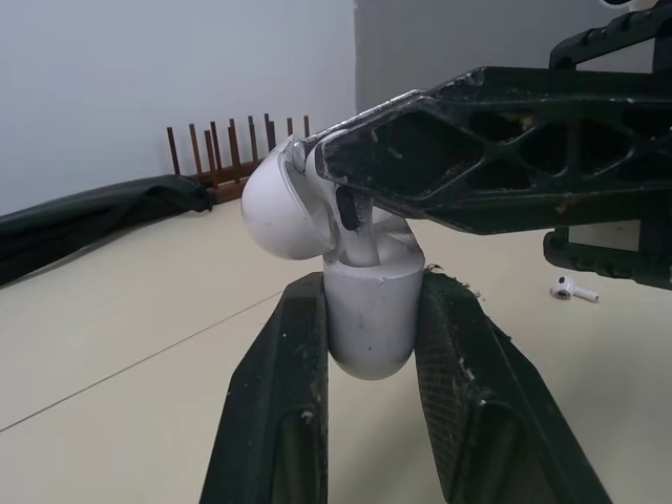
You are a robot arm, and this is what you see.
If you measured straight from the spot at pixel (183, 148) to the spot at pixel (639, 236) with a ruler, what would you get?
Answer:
approx 671 millimetres
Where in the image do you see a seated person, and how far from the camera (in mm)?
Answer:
I don't see the seated person anywhere in the frame.
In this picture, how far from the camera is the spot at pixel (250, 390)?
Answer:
I'd estimate 62 millimetres.
